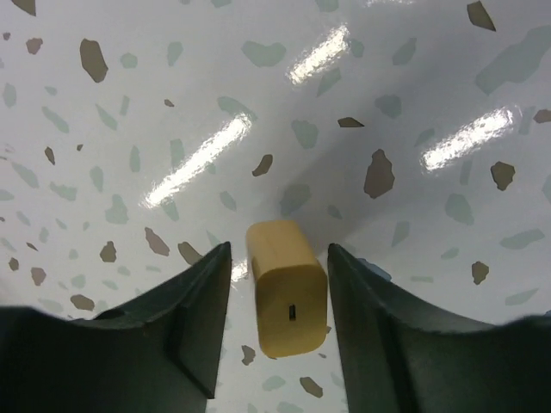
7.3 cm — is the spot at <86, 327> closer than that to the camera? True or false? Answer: True.
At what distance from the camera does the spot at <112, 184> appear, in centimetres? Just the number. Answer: 19.1
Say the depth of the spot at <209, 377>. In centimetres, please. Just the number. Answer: 10.6
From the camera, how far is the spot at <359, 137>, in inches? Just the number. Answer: 5.7
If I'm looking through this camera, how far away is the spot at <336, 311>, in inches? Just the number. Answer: 5.0
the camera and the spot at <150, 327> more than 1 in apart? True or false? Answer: True.
